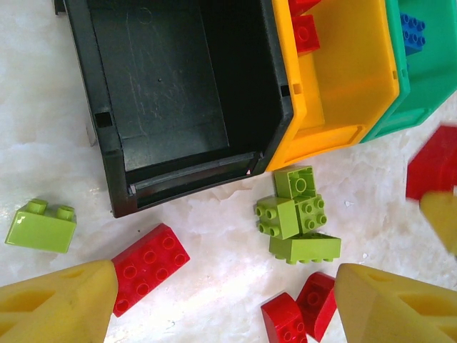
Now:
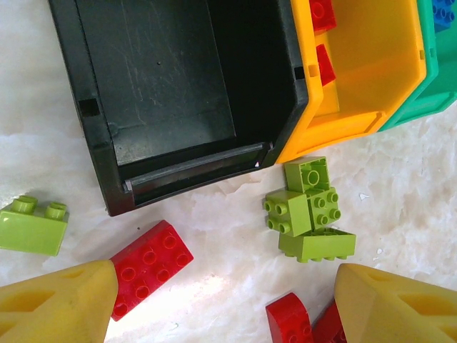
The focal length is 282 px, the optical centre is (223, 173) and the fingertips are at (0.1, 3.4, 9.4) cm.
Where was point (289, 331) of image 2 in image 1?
[283, 328]
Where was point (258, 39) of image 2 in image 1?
[249, 60]
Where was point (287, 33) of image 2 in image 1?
[274, 56]
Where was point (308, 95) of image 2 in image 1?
[293, 110]
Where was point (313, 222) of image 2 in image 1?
[301, 226]
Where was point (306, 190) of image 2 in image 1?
[294, 197]
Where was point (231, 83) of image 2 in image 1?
[225, 99]
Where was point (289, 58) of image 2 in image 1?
[276, 78]
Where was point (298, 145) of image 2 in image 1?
[286, 155]
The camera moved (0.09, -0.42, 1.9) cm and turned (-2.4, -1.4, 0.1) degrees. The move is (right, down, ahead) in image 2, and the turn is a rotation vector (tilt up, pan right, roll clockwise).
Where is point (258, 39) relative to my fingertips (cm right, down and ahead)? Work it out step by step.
In image 1: (249, 60)
Lens distortion: small
Without the rotation = (249, 60) rotated by (2.4, 1.4, -0.1) degrees = (256, 46)
Shift in y = 46 − 39 = 7 px, too small to triangulate
Estimated depth ≈ 17.5 cm
Right of the camera = (x − centre x) × depth / focal length = (258 − 223) × 17.5 / 282 = 2.2 cm
Down from the camera = (y − centre y) × depth / focal length = (39 − 173) × 17.5 / 282 = -8.3 cm
Offset = (right, down, depth) − fingertips = (2.2, -8.3, 17.5) − (0.1, 3.4, 9.4) = (2.1, -11.7, 8.1) cm
Between the fingers? no
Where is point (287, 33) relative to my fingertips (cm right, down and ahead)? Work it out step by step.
In image 1: (274, 56)
Lens distortion: small
Without the rotation = (274, 56) rotated by (2.4, 1.4, -0.1) degrees = (282, 41)
Shift in y = 41 − 33 = 8 px, too small to triangulate
Estimated depth ≈ 15.6 cm
Right of the camera = (x − centre x) × depth / focal length = (287 − 223) × 15.6 / 282 = 3.5 cm
Down from the camera = (y − centre y) × depth / focal length = (33 − 173) × 15.6 / 282 = -7.7 cm
Offset = (right, down, depth) − fingertips = (3.5, -7.7, 15.6) − (0.1, 3.4, 9.4) = (3.4, -11.1, 6.2) cm
Between the fingers? no
